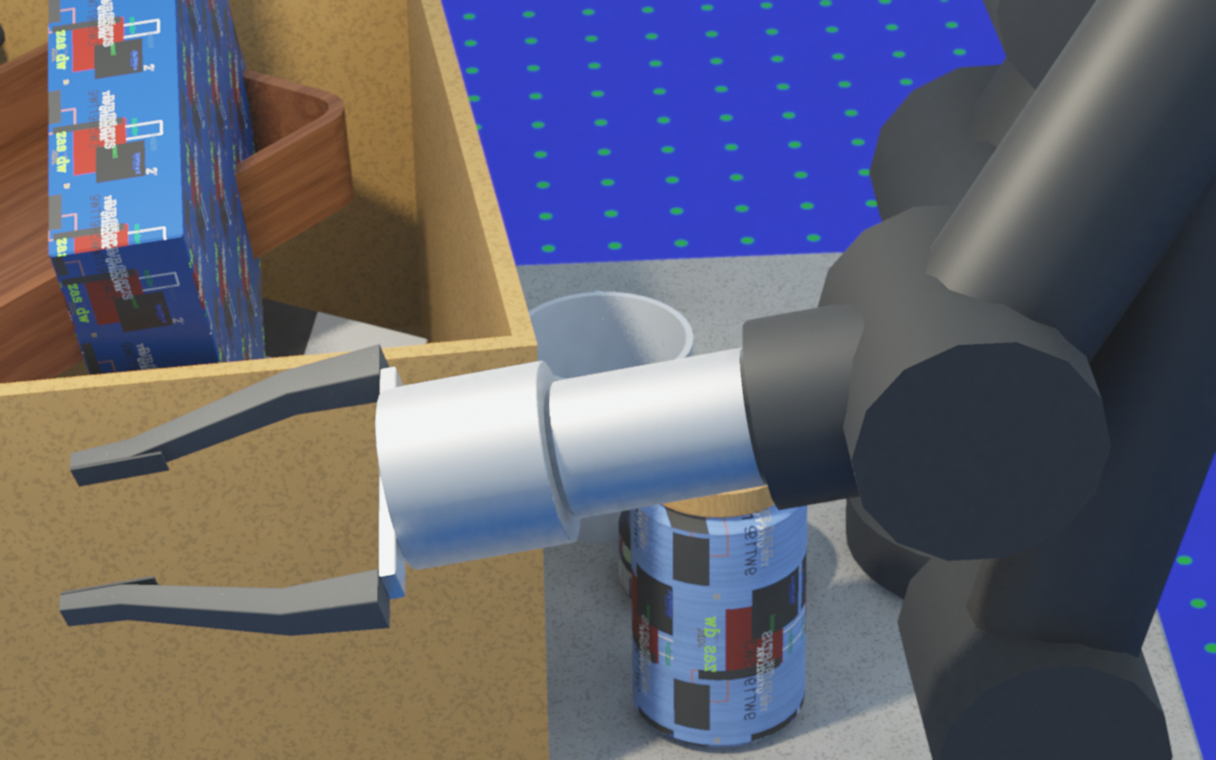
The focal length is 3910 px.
**Question:** Find out if the box at (x=151, y=183) is farther than 10 feet from the camera
A. Yes
B. No
**Answer:** B.

**Question:** If I drew a straight line from the jar at (x=719, y=617) to the box at (x=151, y=183), how long would it be?
A. 1.0 feet
B. 0.5 feet
C. 0.2 feet
**Answer:** A.

**Question:** Find the real distance, not the image one, between pixel (x=899, y=673) and pixel (x=1000, y=302).
A. 1.4 feet
B. 2.9 feet
C. 5.7 feet
D. 0.7 feet
**Answer:** A.

